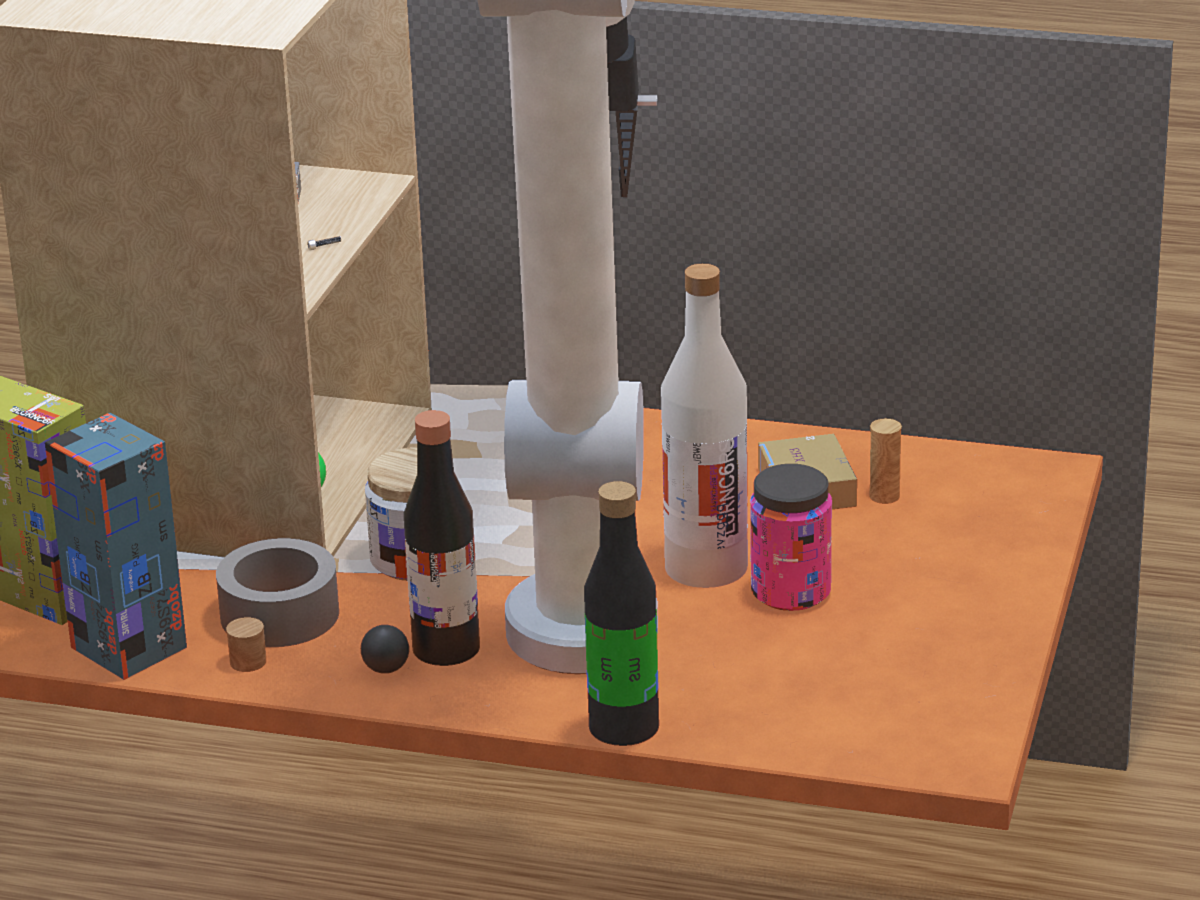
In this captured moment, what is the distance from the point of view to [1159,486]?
4309 millimetres

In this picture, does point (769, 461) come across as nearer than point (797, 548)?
No

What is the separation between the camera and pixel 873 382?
3.592 m

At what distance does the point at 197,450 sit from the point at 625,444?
453 mm

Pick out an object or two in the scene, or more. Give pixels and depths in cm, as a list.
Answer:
- bottle (621, 628): 269.9 cm
- cylinder (246, 644): 285.7 cm

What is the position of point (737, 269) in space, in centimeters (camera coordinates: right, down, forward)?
(15.0, -19.6, 356.7)

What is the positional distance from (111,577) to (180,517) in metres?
0.226

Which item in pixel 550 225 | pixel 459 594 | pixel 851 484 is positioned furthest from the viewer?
pixel 851 484

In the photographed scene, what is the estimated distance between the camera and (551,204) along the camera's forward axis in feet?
8.663

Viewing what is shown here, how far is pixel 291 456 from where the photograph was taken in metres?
2.963

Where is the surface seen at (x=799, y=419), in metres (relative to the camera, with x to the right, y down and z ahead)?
(0.221, -0.034, 3.639)

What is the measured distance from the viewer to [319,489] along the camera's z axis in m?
2.975

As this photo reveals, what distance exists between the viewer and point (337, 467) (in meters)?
3.167

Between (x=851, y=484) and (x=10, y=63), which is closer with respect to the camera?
(x=10, y=63)

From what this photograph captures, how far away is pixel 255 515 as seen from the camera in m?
3.006

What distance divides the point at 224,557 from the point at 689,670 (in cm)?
47.4

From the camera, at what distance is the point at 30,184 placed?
2.897 metres

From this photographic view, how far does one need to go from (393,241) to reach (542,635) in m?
0.518
